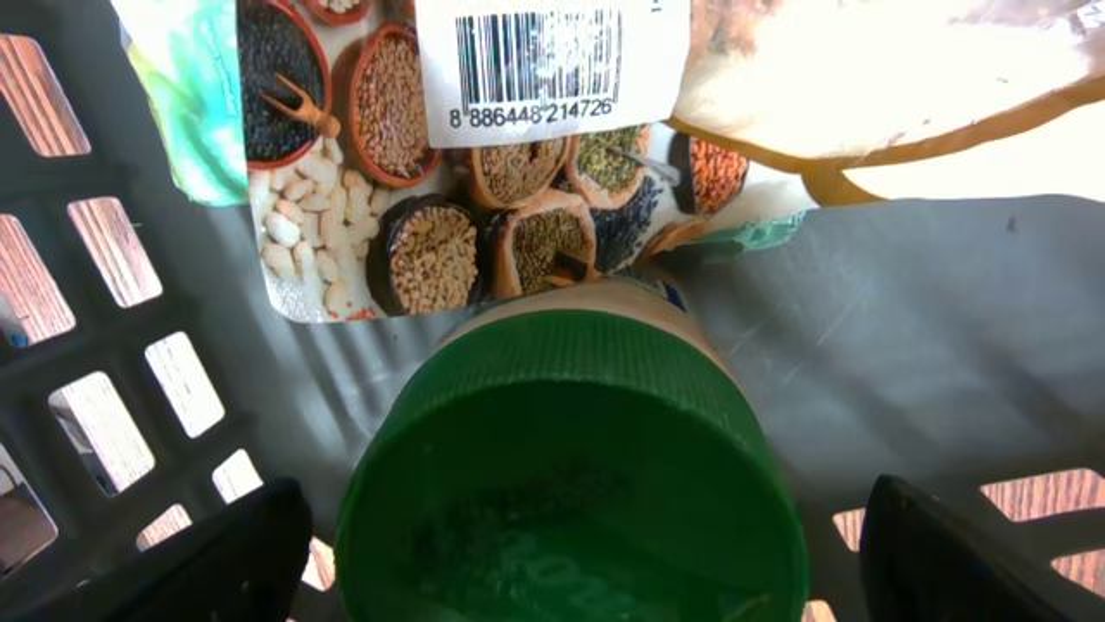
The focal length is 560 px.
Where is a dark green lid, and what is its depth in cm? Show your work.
Position in the image: (565, 495)
Endpoints: (359, 466), (774, 466)
Apparent span = 774 − 359 = 415 px
Actual span ≈ 5.2 cm
Distance from the camera = focal length × actual span / apparent span = 560 × 5.2 / 415 = 7.0 cm
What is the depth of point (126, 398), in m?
0.12
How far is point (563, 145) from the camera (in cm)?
8.7
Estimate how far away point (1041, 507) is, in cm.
13.2
